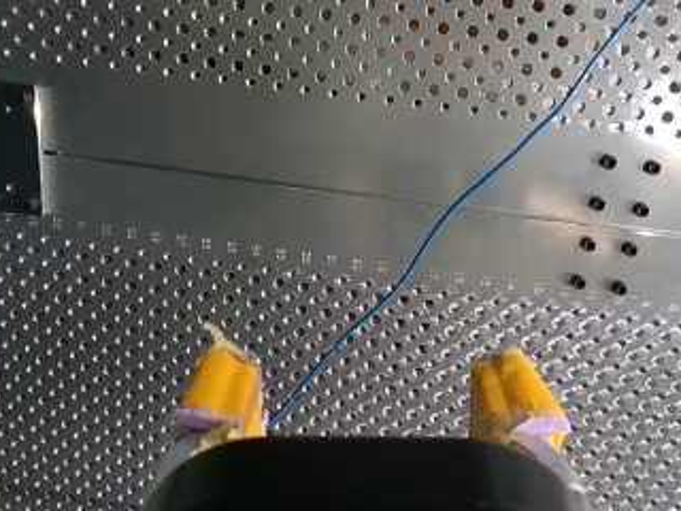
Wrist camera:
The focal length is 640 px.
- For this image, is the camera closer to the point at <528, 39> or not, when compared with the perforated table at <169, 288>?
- yes
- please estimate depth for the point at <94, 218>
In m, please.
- approximately 0.51 m
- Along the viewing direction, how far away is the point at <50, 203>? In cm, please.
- approximately 51 cm
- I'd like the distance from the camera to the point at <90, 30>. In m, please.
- approximately 0.47 m
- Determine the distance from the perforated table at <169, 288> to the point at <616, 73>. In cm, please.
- approximately 37 cm
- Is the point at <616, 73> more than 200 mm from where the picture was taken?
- yes
